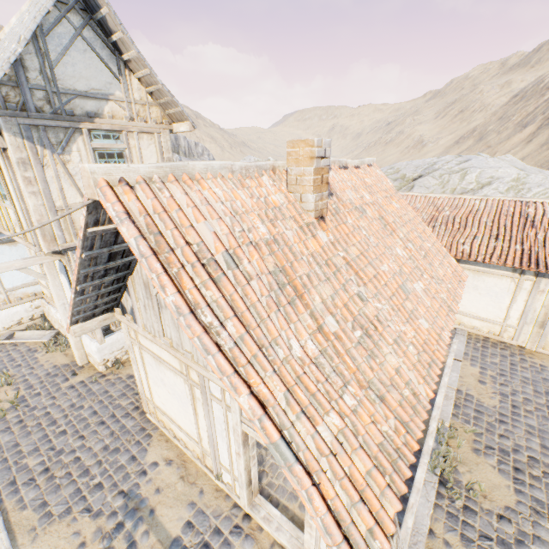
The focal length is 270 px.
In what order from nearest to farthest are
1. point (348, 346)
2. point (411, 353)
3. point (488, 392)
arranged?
point (348, 346) < point (411, 353) < point (488, 392)

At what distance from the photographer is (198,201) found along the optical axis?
3.26m

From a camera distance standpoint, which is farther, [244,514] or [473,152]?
[473,152]

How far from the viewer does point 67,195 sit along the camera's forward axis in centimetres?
699

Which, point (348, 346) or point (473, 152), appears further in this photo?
point (473, 152)

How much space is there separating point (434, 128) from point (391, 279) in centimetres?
9314

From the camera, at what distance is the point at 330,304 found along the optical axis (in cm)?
364

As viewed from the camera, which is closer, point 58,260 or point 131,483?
point 131,483

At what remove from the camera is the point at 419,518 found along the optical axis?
4.97 m

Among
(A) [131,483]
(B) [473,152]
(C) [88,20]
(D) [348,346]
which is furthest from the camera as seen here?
(B) [473,152]

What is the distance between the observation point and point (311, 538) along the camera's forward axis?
13.1 feet

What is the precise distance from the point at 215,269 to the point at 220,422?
3.26 metres

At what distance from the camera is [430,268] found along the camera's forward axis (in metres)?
6.44

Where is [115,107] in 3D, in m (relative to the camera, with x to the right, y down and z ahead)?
(-4.34, -4.55, 7.49)

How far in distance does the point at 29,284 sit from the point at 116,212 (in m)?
11.7

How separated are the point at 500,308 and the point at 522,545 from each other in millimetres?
6935

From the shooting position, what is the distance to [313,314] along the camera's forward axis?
3367mm

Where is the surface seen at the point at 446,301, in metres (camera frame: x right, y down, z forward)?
(3.72, 0.58, 5.93)

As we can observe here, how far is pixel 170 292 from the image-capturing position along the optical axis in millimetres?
2443

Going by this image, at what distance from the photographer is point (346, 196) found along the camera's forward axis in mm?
5781

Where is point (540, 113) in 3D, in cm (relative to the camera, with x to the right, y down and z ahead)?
(4272, -2580, 4403)

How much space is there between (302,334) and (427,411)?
617 cm

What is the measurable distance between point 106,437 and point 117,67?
9.46 meters
